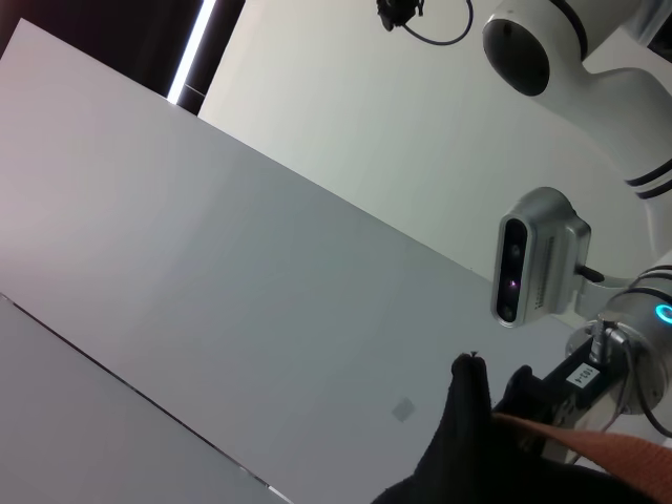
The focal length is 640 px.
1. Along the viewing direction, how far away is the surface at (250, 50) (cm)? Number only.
315.3
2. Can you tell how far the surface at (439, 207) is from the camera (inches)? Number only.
108.3
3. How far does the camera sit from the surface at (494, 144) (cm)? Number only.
267.5
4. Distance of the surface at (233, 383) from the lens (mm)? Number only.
910
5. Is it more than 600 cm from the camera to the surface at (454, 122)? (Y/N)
N
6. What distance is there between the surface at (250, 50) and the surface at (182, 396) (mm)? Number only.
2535
